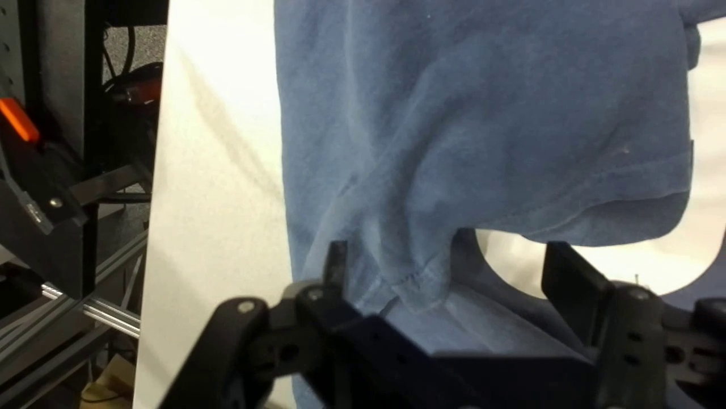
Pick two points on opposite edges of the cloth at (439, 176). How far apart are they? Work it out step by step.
Physical size ≈ 18.8 cm
Endpoints: (283, 176), (690, 176)
Size in the image = 690 − 283 = 407 px
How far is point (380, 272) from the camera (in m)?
0.209
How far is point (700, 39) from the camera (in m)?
0.152
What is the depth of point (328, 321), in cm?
10.4
